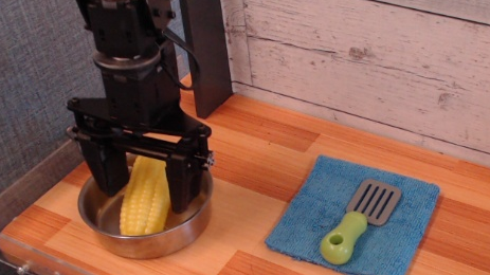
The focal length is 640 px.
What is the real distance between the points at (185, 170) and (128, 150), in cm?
4.8
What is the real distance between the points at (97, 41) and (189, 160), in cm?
9.0
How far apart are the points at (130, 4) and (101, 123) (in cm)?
10.2
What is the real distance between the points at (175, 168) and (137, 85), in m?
0.058
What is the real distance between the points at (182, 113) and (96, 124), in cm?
6.0
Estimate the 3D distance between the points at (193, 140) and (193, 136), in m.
0.004
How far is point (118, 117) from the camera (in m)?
0.414
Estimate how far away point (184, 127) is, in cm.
41.4
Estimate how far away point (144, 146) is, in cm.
43.1
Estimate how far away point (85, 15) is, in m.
0.377
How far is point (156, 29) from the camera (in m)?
0.381
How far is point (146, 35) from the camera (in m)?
0.387
